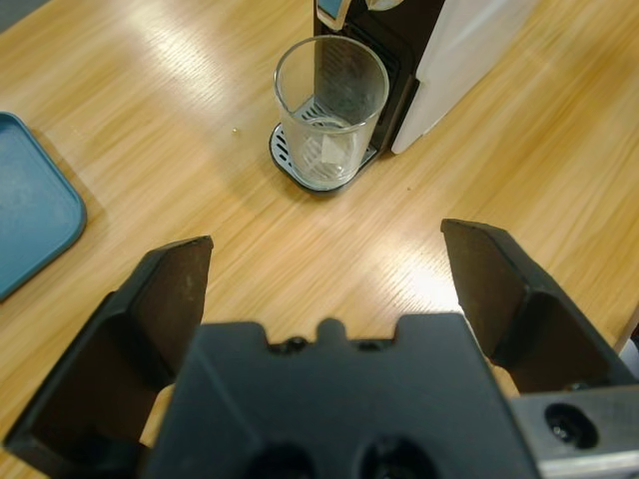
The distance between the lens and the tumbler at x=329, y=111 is 0.269m.
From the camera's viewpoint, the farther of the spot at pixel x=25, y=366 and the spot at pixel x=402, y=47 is the spot at pixel x=25, y=366.
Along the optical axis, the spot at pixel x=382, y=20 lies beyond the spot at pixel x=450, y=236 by 0.059m.
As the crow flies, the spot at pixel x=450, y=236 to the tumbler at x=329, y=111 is 0.205m.
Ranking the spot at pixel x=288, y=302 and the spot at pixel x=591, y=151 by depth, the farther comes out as the spot at pixel x=591, y=151.
